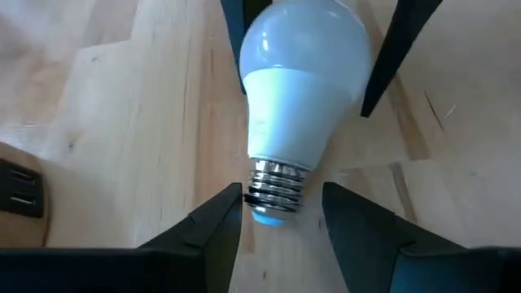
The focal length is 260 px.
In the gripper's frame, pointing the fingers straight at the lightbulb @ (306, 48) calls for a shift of 6 millimeters right and 57 millimeters up.
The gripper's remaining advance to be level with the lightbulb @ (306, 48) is 9 millimeters.
